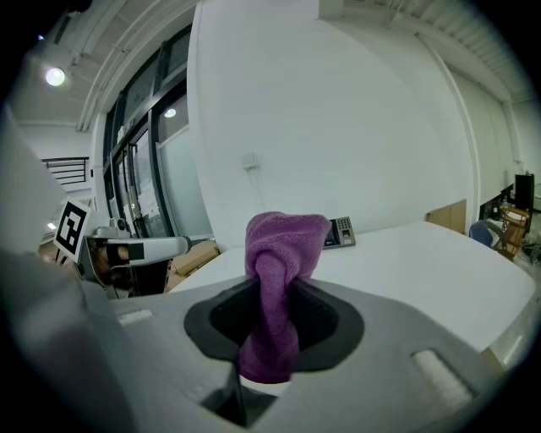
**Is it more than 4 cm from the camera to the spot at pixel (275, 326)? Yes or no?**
yes

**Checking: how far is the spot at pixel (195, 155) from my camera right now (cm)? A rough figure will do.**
73 cm

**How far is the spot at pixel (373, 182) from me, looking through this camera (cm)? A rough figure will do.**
59 cm

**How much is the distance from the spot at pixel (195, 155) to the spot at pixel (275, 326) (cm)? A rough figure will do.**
96 cm

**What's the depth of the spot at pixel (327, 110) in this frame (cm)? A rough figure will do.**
55 cm

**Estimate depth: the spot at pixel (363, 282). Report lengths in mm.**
285 mm

